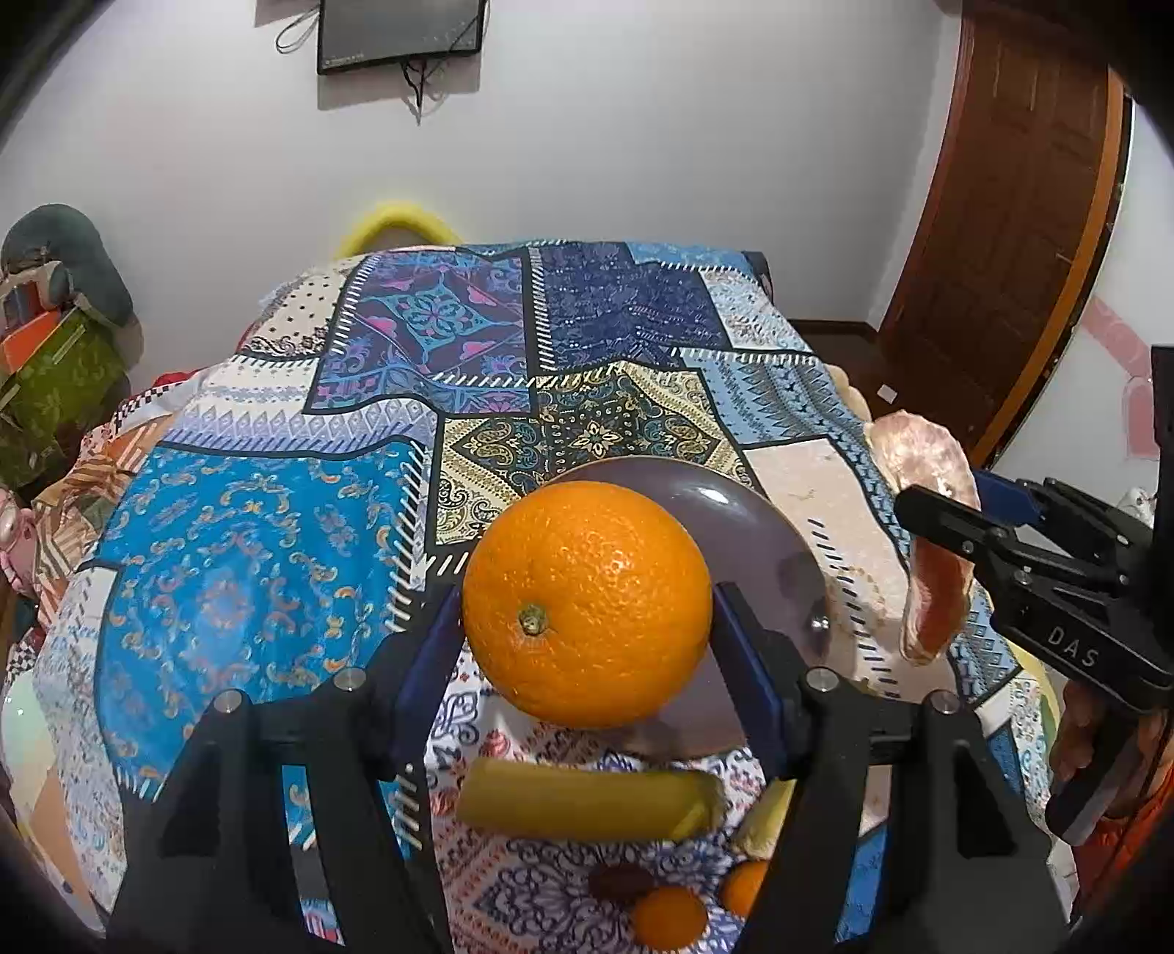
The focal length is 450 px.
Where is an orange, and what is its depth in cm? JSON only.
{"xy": [588, 601], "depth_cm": 9.1}
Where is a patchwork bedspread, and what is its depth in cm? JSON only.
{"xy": [332, 472], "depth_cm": 28.0}
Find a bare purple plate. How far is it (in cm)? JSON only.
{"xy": [752, 548], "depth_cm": 27.0}
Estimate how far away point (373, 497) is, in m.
0.258
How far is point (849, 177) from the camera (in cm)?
124.6
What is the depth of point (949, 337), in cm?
143.5
